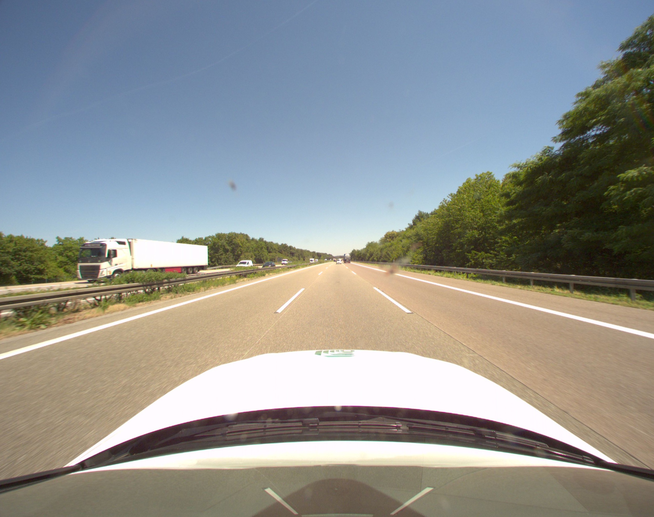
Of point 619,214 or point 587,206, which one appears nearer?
point 619,214

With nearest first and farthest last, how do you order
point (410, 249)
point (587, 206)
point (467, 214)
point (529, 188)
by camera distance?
point (587, 206) → point (529, 188) → point (467, 214) → point (410, 249)

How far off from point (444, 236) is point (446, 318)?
28.7m

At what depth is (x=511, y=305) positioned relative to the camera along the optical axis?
7.63m

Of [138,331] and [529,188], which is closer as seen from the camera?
[138,331]

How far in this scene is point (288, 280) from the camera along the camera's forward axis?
18.6 m

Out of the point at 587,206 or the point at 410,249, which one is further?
the point at 410,249

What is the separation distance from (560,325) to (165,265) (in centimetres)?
3288

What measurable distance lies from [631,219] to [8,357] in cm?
2187

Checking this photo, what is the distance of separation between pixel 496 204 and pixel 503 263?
24.4ft

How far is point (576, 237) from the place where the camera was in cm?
1330

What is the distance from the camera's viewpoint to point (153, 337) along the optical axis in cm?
494

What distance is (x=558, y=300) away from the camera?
8349 millimetres

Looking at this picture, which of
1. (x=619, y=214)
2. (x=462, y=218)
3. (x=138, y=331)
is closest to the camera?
(x=138, y=331)

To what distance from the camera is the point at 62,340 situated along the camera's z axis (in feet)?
15.8

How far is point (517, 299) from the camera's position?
8644 millimetres

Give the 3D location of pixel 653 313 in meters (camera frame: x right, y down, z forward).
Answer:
(8.23, 1.42, 6.25)

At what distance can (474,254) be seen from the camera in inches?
947

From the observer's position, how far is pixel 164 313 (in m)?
7.24

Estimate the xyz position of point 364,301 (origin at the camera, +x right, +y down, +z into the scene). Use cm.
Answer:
(117, 156, 882)

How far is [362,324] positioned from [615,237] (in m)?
12.8

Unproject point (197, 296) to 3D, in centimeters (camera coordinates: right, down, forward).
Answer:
(-584, 170, 1070)

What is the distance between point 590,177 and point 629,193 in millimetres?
4905
